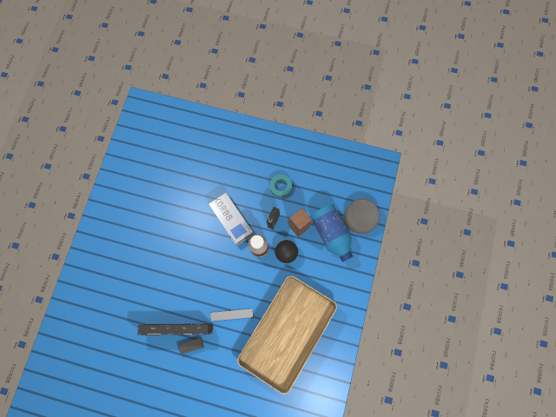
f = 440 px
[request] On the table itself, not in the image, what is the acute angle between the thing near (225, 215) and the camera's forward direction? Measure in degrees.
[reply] 31 degrees
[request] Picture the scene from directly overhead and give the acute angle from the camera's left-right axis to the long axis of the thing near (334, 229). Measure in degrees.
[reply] 63 degrees
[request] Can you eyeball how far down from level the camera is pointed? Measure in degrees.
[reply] 77 degrees
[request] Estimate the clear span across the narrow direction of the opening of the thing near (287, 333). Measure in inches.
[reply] 5 inches
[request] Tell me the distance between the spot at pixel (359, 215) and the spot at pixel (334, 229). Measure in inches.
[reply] 3 inches
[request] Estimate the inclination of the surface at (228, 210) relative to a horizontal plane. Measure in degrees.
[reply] 0 degrees
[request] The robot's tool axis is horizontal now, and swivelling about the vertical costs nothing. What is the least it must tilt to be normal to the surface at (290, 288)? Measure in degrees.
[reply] 90 degrees
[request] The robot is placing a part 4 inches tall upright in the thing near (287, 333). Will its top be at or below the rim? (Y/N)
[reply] N
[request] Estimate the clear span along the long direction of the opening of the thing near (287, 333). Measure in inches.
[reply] 9 inches
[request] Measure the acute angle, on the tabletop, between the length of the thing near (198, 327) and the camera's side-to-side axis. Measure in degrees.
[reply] 1 degree
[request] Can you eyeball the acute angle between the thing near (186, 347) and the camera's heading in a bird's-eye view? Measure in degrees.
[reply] 77 degrees
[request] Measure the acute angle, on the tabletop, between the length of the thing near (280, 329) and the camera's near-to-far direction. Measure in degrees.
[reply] 35 degrees
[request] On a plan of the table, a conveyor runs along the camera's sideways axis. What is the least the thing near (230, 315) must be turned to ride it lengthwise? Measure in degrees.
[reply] 5 degrees
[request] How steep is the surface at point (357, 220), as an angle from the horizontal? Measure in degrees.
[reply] 0 degrees
